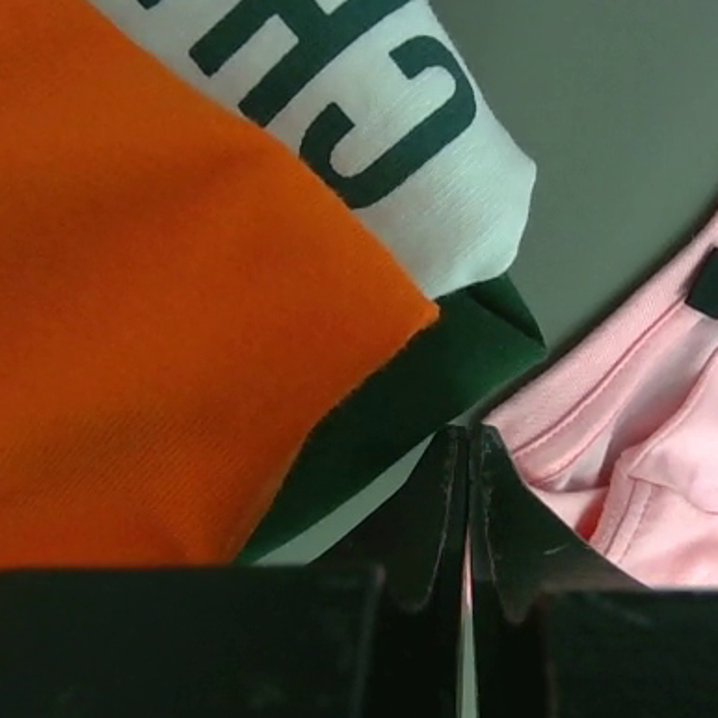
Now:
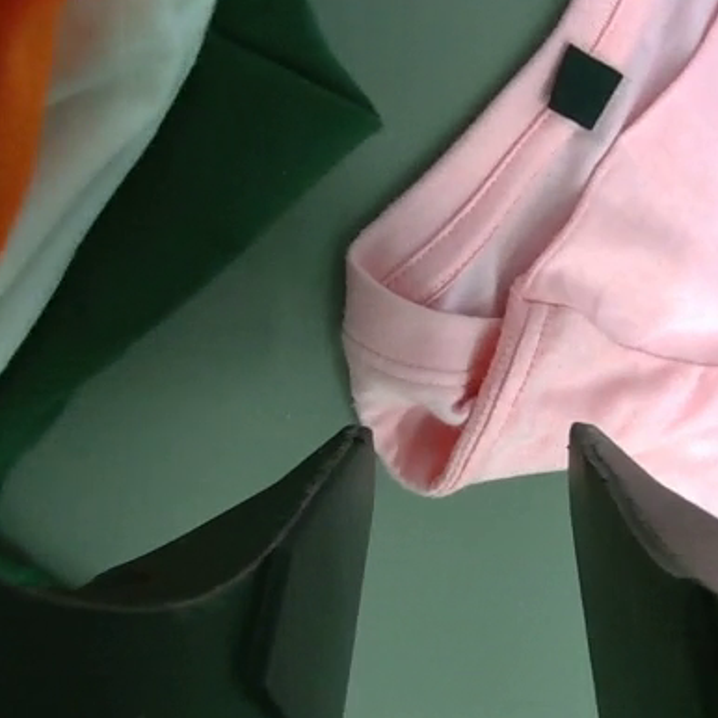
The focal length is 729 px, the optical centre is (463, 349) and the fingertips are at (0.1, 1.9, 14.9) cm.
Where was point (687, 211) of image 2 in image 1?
out of view
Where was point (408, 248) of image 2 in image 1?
[534, 431]
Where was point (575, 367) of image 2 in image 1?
[662, 536]
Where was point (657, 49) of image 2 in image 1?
out of view
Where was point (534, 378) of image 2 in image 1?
[630, 557]
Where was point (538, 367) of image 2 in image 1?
[635, 547]
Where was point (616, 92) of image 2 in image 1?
out of view
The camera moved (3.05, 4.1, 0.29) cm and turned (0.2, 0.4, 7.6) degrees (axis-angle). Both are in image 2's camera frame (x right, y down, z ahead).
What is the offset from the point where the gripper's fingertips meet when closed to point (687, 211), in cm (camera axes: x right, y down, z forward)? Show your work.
Same point in image 1: out of view, so can't triangulate
Depth ~ 21.3 cm
Right of the camera = (x - centre x) * depth / focal length = (687 - 463) * 21.3 / 729 = 6.5 cm
Down from the camera = (y - centre y) * depth / focal length = (211 - 349) * 21.3 / 729 = -4.0 cm
Offset = (right, down, depth) - fingertips = (6.5, -4.0, 21.3) - (0.1, 1.9, 14.9) = (6.4, -5.9, 6.4) cm
Is that point where the fingertips would close? no
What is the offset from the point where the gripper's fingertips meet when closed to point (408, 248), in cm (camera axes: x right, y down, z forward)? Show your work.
Same point in image 1: (534, 431)
Lens distortion: small
With the camera's turn undone = (534, 431) rotated by (-0.2, -0.4, -7.6) degrees = (539, 424)
Shift in y = 424 - 248 = 176 px
Pixels from centre = 424 - 349 = 75 px
Depth = (focal length * move down - pixels from centre * move ahead) / shift = (729 * 4.1 - 75 * 0.29) / 176 = (2988.9 - 21.75) / 176 = 2967.15 / 176 = 16.9 cm
Right of the camera = (x - centre x) * depth / focal length = (408 - 463) * 16.9 / 729 = -1.3 cm
Down from the camera = (y - centre y) * depth / focal length = (248 - 349) * 16.9 / 729 = -2.3 cm
Offset = (right, down, depth) - fingertips = (-1.3, -2.3, 16.9) - (0.1, 1.9, 14.9) = (-1.4, -4.2, 2.0) cm
Is that point where the fingertips would close? no
